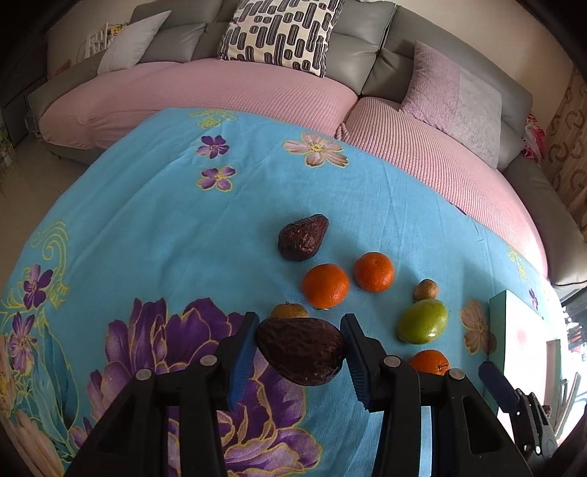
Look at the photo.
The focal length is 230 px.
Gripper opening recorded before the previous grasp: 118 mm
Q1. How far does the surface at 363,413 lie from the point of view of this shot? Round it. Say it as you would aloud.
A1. thirteen centimetres

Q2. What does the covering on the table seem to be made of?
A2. Printed fabric or a similar sheet

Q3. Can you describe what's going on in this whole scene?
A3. A black gripper is holding a dark, wrinkled, rounded item above a table covered with a blue floral cloth. Several other fruit-like items in orange, green and brown are scattered on the cloth, and a white container sits at the right. Behind the table is a grey sofa with pink covers and a few cushions.

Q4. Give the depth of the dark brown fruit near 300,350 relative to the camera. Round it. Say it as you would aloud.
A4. nine centimetres

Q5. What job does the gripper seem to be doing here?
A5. It seems to be picking up fruit-like items from the table.

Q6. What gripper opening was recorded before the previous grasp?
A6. The gripper opening recorded before the previous grasp was 118 mm.

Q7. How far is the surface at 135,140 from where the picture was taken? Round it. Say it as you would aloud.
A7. twenty-three centimetres

